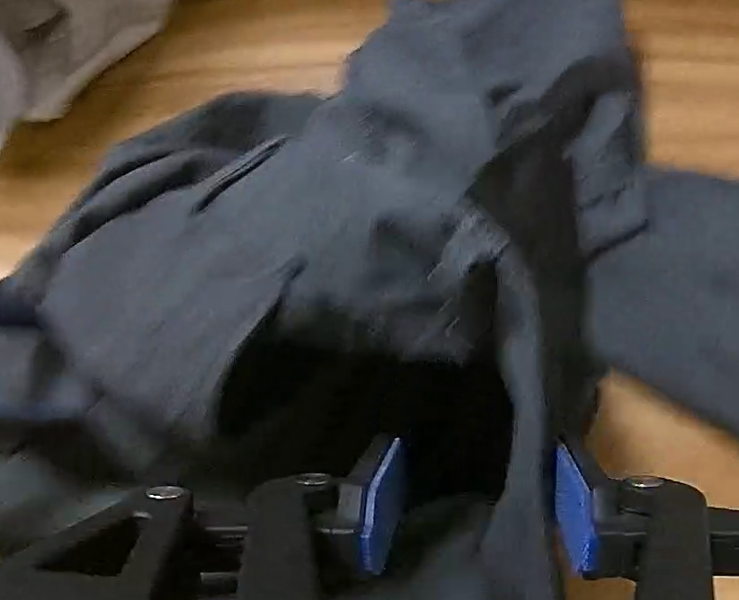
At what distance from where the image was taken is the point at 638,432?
237 millimetres

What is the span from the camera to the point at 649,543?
74 mm

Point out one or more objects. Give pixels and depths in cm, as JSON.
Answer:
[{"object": "flat leg panel", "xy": [719, 299], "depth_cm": 24.8}]

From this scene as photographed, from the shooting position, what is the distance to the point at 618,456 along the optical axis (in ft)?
0.773

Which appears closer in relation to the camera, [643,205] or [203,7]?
[643,205]

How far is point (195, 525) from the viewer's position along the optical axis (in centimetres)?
8.6

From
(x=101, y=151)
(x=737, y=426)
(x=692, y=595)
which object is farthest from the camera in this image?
(x=101, y=151)

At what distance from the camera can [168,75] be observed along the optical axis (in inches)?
17.43

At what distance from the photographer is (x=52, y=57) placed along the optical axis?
0.490 m

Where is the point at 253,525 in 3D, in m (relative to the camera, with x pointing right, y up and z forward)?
(-0.016, -0.029, 0.085)

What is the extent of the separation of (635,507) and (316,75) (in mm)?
351

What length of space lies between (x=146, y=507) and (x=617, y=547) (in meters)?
0.064

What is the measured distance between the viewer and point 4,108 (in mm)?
489

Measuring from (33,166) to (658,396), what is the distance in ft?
1.443

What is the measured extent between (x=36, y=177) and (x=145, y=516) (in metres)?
0.430

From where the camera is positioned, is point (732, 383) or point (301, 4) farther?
point (301, 4)

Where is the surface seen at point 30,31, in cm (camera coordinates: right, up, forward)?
(-29.1, 21.5, 47.4)

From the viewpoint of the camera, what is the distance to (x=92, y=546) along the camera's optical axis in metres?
0.078
